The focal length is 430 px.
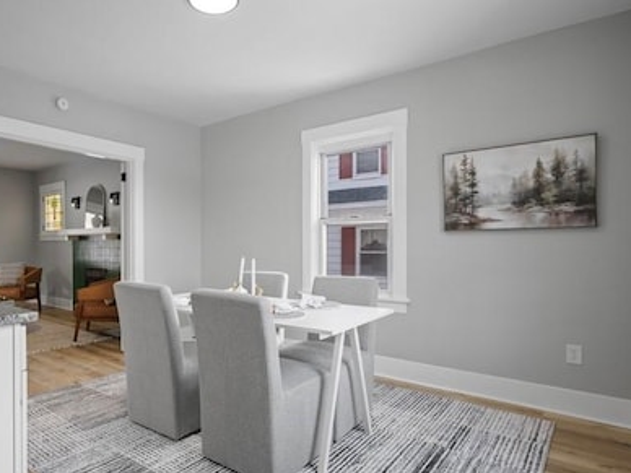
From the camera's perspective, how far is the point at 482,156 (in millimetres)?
3264

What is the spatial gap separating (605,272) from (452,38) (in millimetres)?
1732

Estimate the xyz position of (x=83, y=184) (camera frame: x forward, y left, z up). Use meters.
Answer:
(6.31, 3.69, 0.83)

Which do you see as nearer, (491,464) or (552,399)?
(491,464)

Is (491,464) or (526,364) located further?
(526,364)

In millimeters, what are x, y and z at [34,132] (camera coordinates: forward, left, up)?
(3094, 2221, 828)

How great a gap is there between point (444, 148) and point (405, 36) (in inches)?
33.5

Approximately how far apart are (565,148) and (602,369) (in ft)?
4.48

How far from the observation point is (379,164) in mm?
3871

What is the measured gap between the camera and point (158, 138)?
424cm

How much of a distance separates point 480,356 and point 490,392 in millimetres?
247

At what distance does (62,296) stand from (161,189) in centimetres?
389

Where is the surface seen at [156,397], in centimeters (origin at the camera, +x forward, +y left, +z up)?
(225, 89, -90)

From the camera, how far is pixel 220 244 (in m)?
4.56

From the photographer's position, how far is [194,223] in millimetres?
4621

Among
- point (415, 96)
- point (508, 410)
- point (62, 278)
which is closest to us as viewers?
point (508, 410)

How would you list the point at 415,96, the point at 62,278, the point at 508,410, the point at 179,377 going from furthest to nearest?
the point at 62,278 > the point at 415,96 > the point at 508,410 > the point at 179,377

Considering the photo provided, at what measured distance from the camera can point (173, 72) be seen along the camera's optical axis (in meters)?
3.27

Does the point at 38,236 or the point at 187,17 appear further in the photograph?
the point at 38,236

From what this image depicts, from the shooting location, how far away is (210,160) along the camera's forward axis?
183 inches

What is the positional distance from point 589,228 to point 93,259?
5940 millimetres

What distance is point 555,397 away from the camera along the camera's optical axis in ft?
10.00

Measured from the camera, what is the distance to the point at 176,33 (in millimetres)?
2702
